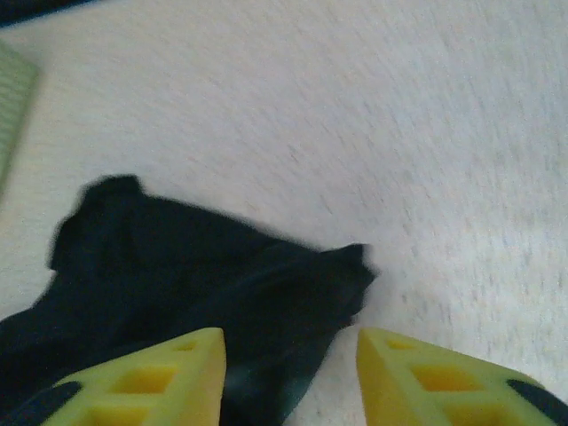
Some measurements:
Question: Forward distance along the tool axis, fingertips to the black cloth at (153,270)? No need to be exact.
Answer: 21 centimeters

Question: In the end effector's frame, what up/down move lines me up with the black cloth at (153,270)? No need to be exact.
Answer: down: 12 centimeters

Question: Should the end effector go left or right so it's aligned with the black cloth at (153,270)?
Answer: left

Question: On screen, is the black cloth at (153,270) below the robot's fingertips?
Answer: no

